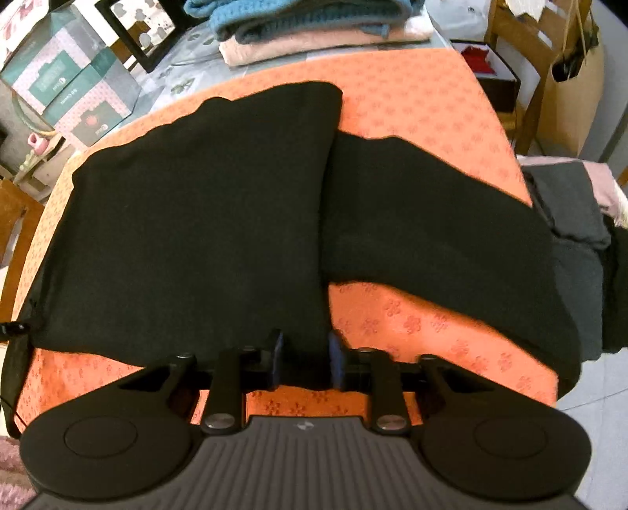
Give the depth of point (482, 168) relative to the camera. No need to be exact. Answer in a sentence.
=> The z-distance from the camera to point (482, 168) is 20 centimetres.
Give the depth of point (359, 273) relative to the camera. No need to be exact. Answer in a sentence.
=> The z-distance from the camera to point (359, 273) is 19 centimetres.
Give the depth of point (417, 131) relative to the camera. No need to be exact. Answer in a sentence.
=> The z-distance from the camera to point (417, 131) is 23 centimetres.
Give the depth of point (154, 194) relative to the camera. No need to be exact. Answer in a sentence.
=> The z-distance from the camera to point (154, 194) is 28 centimetres.
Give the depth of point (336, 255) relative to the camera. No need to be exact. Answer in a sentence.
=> The z-distance from the camera to point (336, 255) is 20 centimetres.
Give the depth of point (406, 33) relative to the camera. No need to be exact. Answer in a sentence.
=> The z-distance from the camera to point (406, 33) is 27 centimetres.
